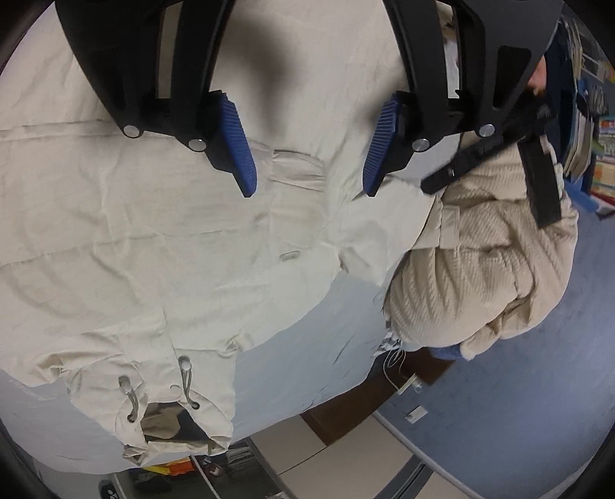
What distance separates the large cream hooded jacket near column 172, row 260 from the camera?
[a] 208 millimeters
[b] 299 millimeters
[a]
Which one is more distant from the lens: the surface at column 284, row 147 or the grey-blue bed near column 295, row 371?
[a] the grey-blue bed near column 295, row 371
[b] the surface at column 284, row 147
[a]
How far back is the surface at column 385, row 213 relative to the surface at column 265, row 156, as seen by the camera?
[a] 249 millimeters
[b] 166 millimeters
[b]
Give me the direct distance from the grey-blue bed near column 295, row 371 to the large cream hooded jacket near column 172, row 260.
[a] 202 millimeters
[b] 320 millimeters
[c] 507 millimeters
[c]
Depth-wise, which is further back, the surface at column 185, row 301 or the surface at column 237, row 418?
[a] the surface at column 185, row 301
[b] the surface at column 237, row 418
[b]
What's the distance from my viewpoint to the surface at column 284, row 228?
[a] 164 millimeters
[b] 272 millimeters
[b]
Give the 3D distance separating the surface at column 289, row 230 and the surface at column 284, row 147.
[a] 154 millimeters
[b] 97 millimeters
[b]
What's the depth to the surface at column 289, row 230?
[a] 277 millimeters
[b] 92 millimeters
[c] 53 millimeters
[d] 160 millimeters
[a]
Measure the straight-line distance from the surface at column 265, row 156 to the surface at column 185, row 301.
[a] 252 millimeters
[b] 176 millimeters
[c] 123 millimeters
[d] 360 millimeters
[b]
